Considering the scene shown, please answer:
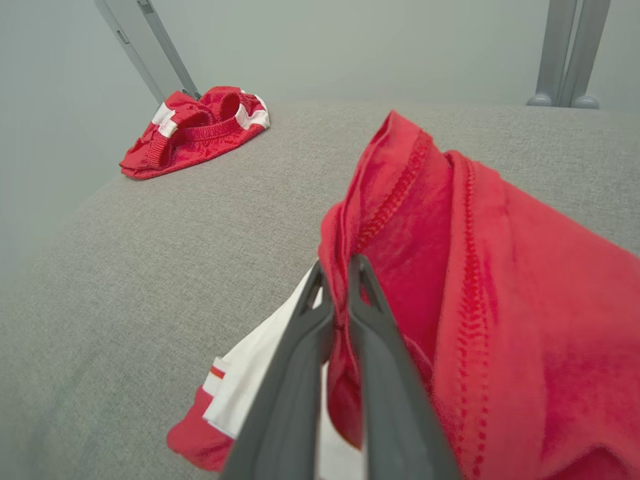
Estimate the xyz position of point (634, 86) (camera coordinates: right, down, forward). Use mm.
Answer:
(475, -233, 464)

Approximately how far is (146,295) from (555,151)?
14.00 inches

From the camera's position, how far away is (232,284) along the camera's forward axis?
254 millimetres

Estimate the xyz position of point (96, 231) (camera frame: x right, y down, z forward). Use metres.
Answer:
(-0.256, -0.010, 0.379)

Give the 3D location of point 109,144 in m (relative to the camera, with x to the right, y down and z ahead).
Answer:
(-0.595, -0.271, 0.931)

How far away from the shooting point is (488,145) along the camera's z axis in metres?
0.280

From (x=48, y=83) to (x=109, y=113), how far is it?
153 mm

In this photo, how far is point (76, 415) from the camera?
0.768 feet

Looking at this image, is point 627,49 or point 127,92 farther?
point 127,92

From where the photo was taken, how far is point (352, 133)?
1.178 ft

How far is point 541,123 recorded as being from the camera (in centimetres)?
29.0

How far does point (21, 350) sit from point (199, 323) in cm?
19.8

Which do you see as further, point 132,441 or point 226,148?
point 226,148

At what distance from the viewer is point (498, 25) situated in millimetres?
510

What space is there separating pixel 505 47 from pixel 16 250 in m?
1.109

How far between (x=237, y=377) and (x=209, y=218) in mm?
186

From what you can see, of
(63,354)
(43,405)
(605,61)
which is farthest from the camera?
(605,61)

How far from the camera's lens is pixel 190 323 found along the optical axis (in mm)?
244

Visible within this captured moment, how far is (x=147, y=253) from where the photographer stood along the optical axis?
31.6 cm

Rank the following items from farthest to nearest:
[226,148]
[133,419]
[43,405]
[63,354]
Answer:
[226,148] > [63,354] > [43,405] > [133,419]

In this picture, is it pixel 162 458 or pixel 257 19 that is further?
pixel 257 19

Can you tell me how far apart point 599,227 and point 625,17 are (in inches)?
17.62

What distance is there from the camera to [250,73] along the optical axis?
0.892 metres
